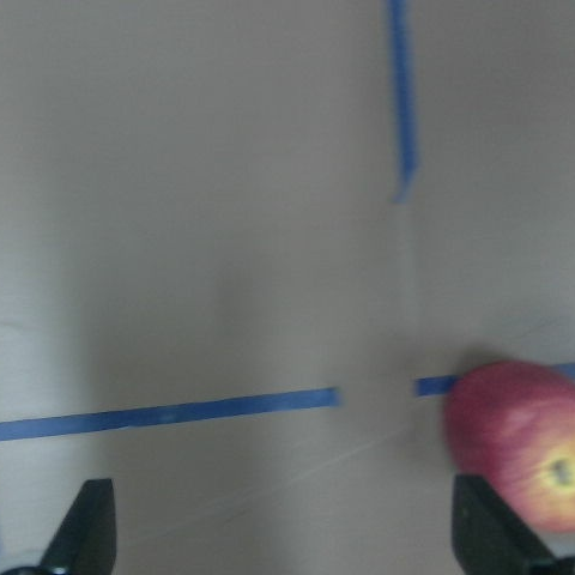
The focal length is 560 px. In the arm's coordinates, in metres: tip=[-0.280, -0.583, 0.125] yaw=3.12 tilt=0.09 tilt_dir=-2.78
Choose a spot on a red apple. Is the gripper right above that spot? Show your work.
Red apple: pixel (525, 428)
Going straight down, the gripper lands at: (242, 378)
Gap right in the picture ≈ 0.120 m
Gap up in the picture ≈ -0.012 m
Picture right, in the arm's axes = (cos(yaw), sin(yaw)) = (cos(3.12), sin(3.12)) = (-1.000, 0.022)
Picture up, in the arm's axes = (-sin(yaw), cos(yaw)) = (-0.022, -1.000)
Move = gap right × picture right + gap up × picture up = 0.120 × (-1.000, 0.022) + (-0.012) × (-0.022, -1.000) = (-0.120, 0.015) m
Goal = tip + move = (-0.280, -0.583) + (-0.120, 0.015) = (-0.400, -0.568) m
Distance to move = √((-0.120)² + 0.015²) = 0.121 m
Lined up (within 0.02 m)? 0.121 ≥ 0.02, so no
